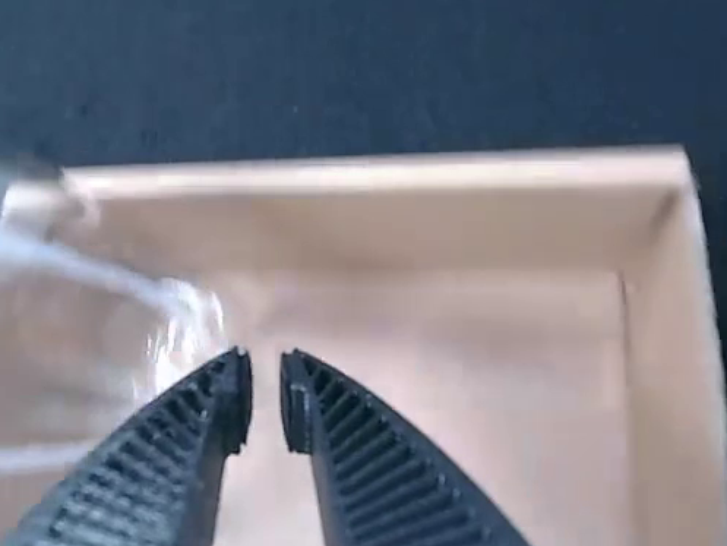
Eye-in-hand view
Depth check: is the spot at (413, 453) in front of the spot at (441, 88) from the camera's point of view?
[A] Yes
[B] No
A
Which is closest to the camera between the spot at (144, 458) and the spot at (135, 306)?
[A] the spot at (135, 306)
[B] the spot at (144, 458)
B
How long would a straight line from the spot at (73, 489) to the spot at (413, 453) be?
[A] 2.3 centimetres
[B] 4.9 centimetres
B
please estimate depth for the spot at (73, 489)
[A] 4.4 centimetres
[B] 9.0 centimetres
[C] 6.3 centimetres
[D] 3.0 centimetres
B
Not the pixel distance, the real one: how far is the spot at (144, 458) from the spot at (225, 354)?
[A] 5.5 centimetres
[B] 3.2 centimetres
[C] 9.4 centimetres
B
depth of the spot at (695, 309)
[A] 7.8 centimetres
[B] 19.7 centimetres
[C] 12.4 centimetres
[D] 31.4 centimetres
C
